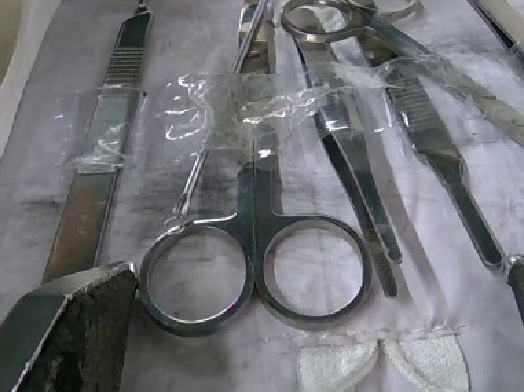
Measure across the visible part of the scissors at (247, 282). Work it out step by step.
Actual span ≈ 3.5 cm
Edge pixels: (193, 336), (316, 215)
Span in the image = √((316 − 193)² + (336 − 215)²) = 173 px
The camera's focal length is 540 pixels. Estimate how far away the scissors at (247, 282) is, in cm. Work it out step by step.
Depth = focal length × actual span / span in the image = 540 × 3.5 / 173 = 10.9 cm
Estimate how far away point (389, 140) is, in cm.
12.2
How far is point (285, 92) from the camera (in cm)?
13.8
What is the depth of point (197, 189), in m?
0.12
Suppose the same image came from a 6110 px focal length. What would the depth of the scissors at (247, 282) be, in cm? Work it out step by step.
Depth = focal length × actual span / span in the image = 6110 × 3.5 / 173 = 123.6 cm
